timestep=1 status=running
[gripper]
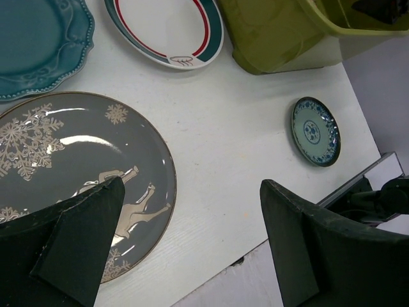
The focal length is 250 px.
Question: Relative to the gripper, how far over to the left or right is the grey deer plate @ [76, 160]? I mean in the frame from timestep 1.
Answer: About 13.7 centimeters to the left.

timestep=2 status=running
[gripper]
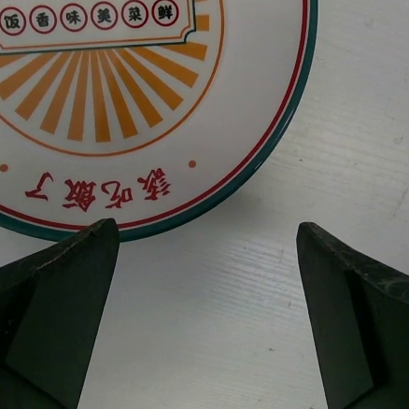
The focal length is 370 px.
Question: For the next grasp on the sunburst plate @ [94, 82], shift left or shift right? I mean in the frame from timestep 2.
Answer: That's left.

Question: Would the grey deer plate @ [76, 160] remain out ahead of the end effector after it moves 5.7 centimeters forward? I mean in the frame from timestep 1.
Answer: Yes.

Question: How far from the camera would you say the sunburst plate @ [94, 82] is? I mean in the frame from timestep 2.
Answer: 17.4 centimeters or so.

